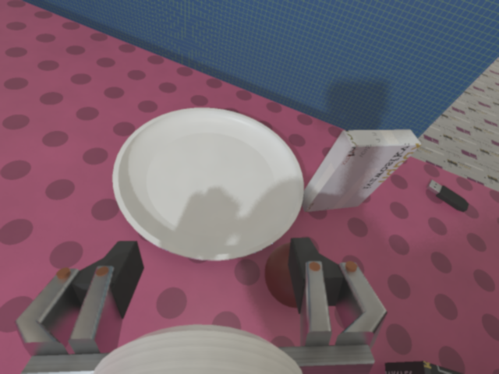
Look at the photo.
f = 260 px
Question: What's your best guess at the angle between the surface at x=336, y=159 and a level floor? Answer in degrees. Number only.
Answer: 90

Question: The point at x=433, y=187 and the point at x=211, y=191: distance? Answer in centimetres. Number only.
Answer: 24

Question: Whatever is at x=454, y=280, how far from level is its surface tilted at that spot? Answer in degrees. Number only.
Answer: 0

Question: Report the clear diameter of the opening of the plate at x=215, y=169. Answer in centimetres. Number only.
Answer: 15

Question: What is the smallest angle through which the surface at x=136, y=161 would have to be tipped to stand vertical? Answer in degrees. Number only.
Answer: 67

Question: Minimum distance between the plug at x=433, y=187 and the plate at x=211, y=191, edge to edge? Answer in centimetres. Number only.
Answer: 15

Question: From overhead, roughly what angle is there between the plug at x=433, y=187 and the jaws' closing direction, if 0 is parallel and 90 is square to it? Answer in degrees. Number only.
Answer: 42

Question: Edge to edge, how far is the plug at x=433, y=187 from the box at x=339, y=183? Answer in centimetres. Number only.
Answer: 9

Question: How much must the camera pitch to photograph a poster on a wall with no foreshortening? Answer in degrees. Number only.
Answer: 53

